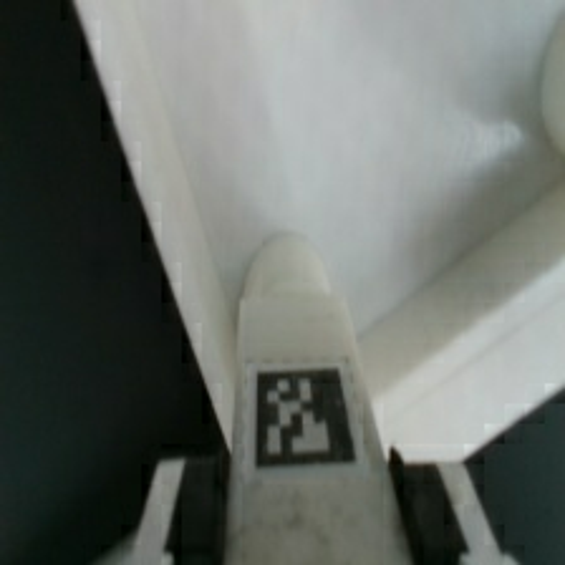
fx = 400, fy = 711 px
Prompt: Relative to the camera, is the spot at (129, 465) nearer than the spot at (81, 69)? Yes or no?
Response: No

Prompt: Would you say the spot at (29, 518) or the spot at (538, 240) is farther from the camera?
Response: The spot at (29, 518)

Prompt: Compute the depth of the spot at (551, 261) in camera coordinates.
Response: 5.1 inches

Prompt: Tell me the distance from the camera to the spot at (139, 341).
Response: 5.9 inches

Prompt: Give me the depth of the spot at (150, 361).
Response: 6.0 inches

